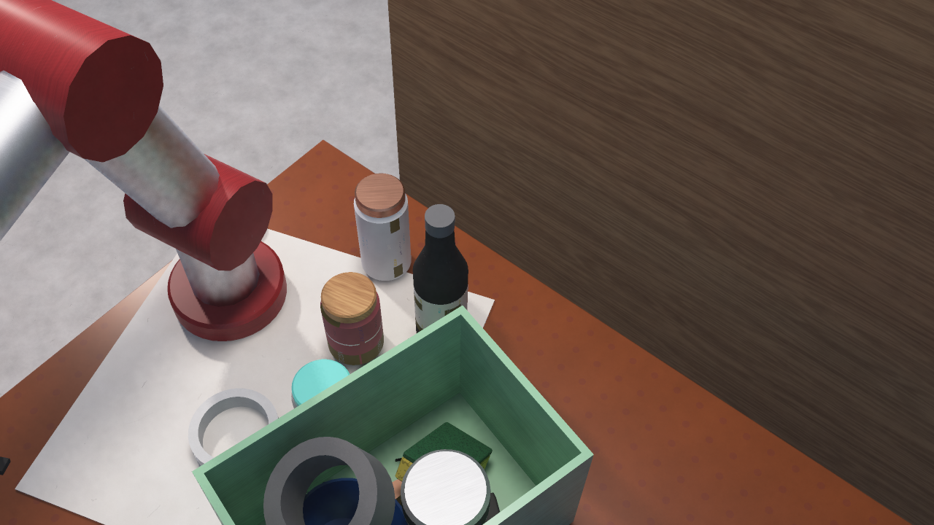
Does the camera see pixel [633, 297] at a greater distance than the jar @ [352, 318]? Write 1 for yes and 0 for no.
1

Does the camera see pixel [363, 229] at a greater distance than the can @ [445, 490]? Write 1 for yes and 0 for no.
1

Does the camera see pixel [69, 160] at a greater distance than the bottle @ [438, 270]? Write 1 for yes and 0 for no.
1

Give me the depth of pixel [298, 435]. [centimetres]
88.3cm.

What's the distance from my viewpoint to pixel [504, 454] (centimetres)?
101.5cm.

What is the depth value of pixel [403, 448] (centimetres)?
101.7cm.

